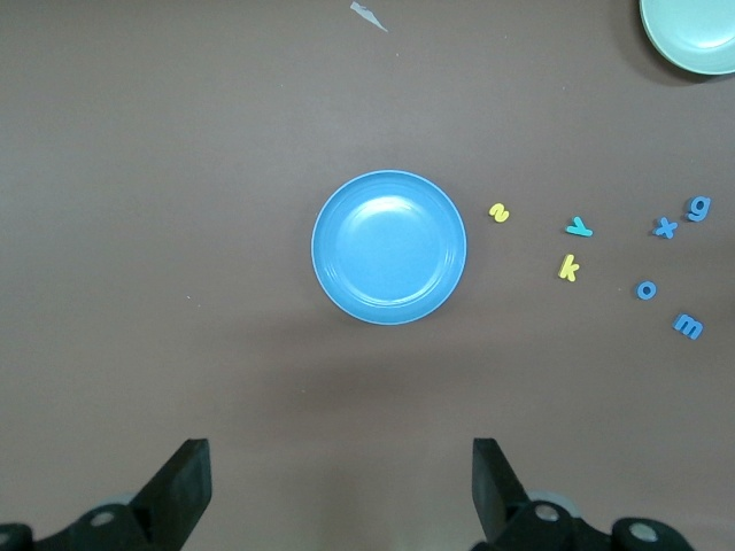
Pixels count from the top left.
So is the surface at (x=24, y=219) further from the camera than 1 m, would you say?
Answer: no
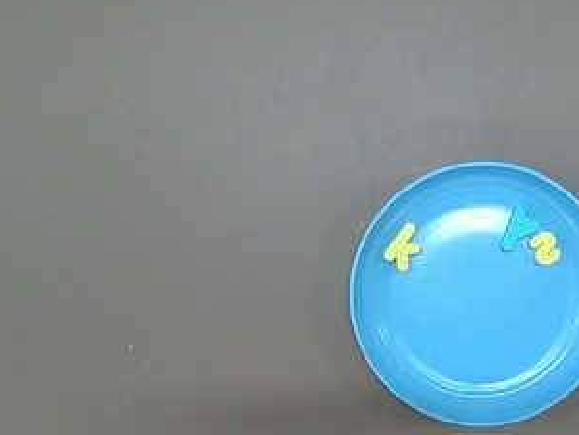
So is the surface at (x=91, y=299) further from the camera than 0.24 m, would you say?
Answer: yes
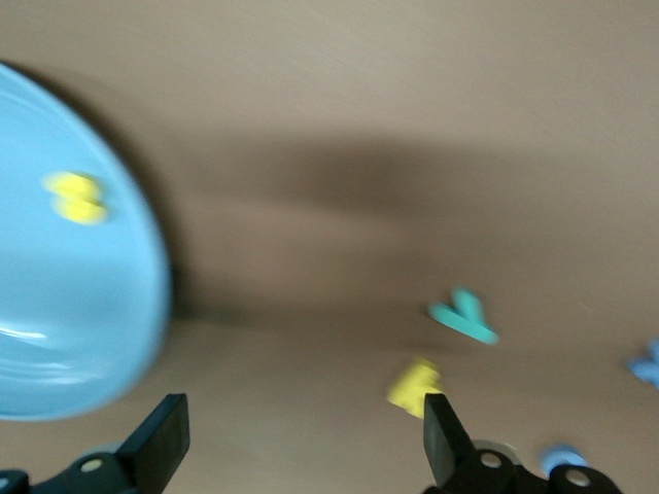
So is the surface at (x=356, y=263) further from the camera than 0.3 m, would you say?
Answer: no
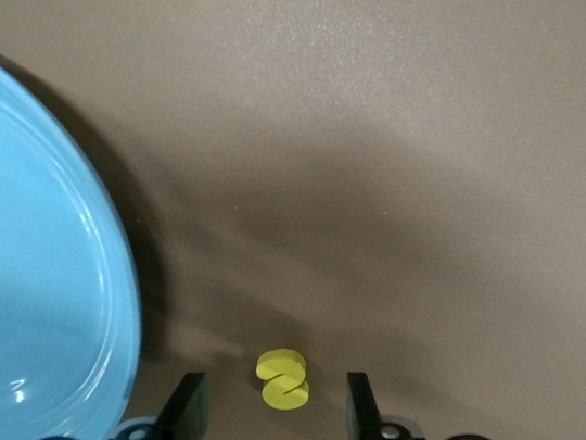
So is the surface at (x=66, y=363) further from the camera than 0.11 m, would you say?
Answer: yes
